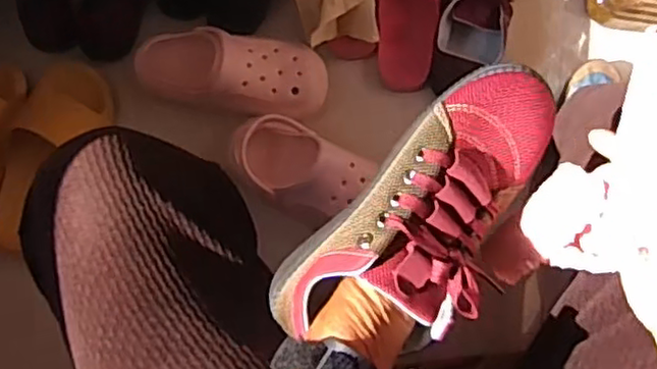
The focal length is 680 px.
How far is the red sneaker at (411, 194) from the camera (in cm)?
43.9
